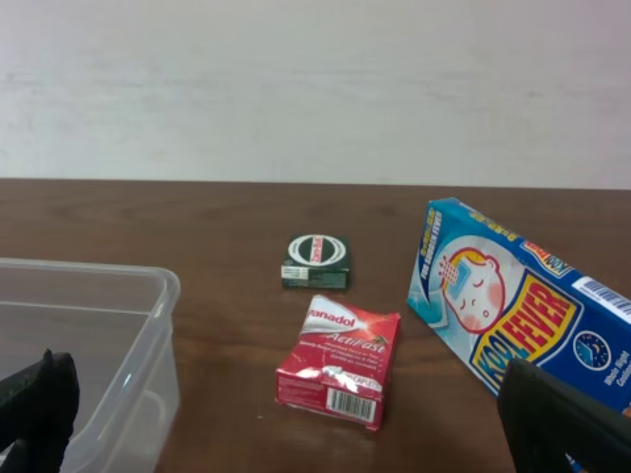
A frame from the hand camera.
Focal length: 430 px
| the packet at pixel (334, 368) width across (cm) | 6.3 |
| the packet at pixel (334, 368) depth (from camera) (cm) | 27.1 |
